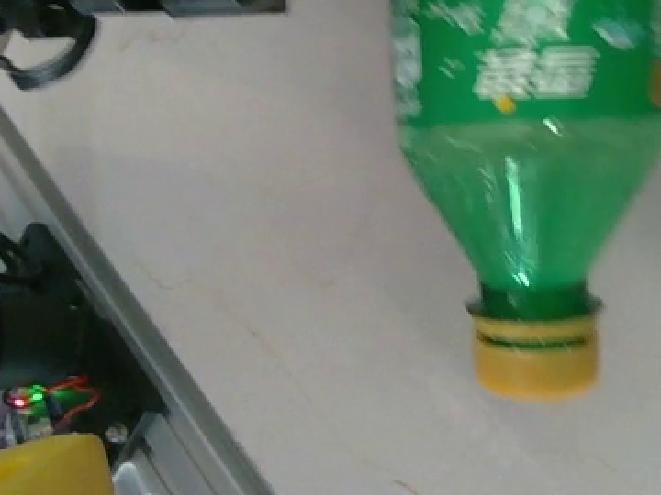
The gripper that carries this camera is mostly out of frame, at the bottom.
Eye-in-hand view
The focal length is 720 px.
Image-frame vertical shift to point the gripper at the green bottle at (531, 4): Up.
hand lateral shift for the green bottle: 2.4 centimeters to the right.
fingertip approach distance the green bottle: 7.5 centimeters.
